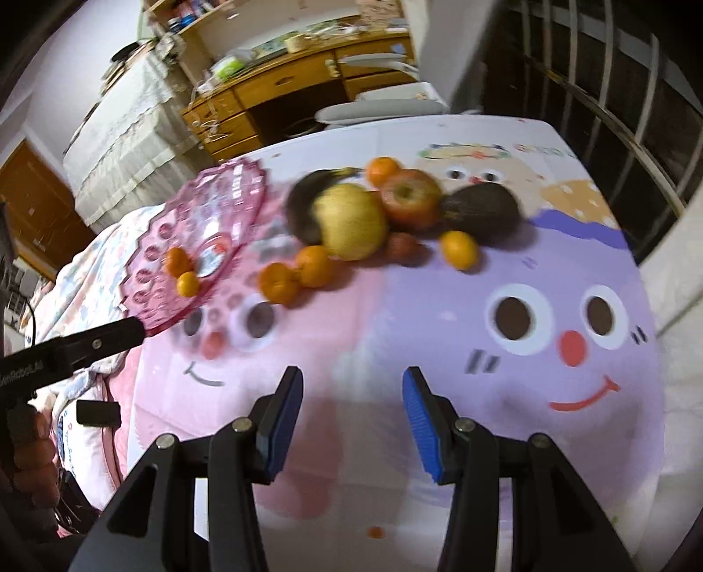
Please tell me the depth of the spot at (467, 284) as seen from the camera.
The spot at (467, 284) sits about 23.1 centimetres away.

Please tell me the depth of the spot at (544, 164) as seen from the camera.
The spot at (544, 164) sits about 26.8 centimetres away.

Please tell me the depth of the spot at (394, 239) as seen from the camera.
The spot at (394, 239) sits about 24.1 centimetres away.

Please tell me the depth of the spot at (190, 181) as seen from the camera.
The spot at (190, 181) sits about 35.0 centimetres away.

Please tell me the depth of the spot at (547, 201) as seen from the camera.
The spot at (547, 201) sits about 24.3 centimetres away.

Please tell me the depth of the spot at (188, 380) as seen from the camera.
The spot at (188, 380) sits about 26.9 centimetres away.

